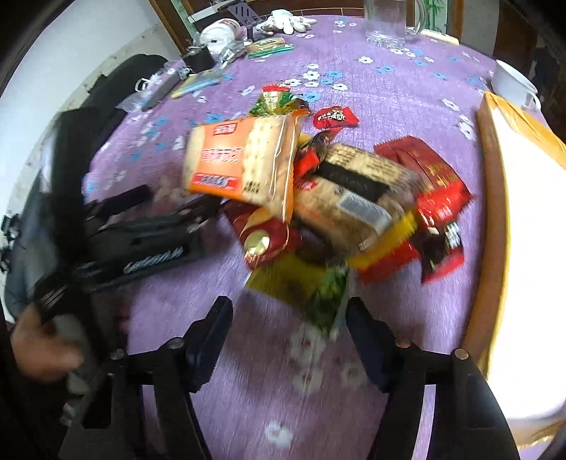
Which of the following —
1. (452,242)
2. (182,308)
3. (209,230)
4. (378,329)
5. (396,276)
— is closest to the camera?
(378,329)

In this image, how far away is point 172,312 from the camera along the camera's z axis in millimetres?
148

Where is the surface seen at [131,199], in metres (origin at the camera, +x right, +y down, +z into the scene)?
(-0.164, -0.046, 0.179)

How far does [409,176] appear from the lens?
107 millimetres

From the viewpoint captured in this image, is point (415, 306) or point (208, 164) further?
point (208, 164)

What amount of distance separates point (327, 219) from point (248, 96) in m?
0.22

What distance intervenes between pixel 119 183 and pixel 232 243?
0.781ft

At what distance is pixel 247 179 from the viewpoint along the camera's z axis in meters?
0.13

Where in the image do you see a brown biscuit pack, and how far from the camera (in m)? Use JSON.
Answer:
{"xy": [361, 191], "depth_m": 0.115}

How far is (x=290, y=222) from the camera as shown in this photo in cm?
12.5

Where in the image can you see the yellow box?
[492,198]

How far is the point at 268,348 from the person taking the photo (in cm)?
12.8

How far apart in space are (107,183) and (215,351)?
0.34 meters

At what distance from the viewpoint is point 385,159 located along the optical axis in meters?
0.12

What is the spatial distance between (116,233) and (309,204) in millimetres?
117

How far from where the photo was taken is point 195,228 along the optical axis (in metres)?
0.12

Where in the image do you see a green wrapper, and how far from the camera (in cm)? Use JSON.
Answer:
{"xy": [329, 301], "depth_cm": 12.3}

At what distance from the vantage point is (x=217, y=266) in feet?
0.51

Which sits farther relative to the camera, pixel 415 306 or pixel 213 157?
pixel 213 157

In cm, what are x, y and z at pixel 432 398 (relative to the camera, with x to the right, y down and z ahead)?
(9.3, 10.0, 9.0)
